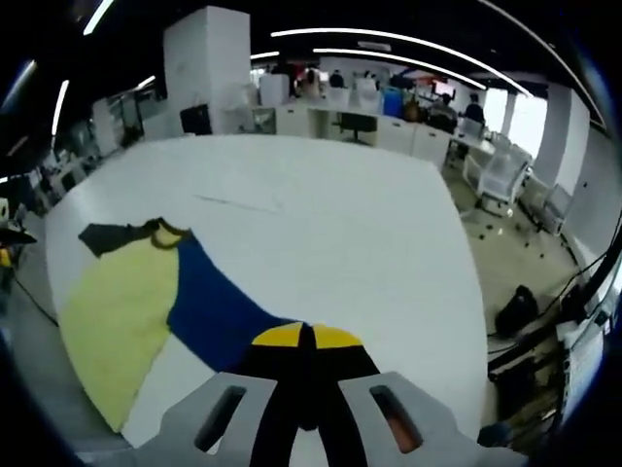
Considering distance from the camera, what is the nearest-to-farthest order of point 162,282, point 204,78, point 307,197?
point 162,282
point 307,197
point 204,78

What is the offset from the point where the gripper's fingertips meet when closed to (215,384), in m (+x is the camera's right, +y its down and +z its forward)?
(-0.042, -0.006, -0.078)

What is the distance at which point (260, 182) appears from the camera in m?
0.596

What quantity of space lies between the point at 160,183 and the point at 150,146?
1016 millimetres

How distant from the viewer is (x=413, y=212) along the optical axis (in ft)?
1.607

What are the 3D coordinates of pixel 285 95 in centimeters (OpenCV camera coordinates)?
(-27.3, -169.2, 211.1)

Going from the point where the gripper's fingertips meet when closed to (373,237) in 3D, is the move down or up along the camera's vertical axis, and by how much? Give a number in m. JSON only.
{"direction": "up", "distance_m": 0.047}

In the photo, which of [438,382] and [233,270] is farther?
[233,270]

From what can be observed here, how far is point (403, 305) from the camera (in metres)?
0.298

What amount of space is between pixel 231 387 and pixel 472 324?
0.392 m

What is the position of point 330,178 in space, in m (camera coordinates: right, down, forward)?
(0.071, -0.169, 0.612)

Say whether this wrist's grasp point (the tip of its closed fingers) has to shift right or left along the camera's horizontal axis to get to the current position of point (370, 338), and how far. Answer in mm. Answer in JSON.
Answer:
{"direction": "right", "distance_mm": 80}

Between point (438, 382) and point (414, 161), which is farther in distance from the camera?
point (414, 161)

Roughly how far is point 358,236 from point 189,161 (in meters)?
0.796

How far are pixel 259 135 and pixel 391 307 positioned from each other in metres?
1.035

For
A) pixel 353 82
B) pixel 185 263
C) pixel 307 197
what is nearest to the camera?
pixel 185 263

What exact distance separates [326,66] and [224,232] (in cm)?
698.0

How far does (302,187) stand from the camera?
0.572m

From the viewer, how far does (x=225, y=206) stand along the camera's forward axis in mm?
499

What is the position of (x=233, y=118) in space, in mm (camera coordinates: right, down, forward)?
(-1138, -1785, 2679)

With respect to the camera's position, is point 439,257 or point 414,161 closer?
point 439,257

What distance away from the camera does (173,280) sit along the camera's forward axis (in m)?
0.319

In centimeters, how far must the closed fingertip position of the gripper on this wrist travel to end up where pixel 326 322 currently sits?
17.1

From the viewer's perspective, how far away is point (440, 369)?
0.678 feet

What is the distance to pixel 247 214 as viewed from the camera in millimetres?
474

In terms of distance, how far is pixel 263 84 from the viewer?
1.959 meters

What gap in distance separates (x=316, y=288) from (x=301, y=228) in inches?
6.01
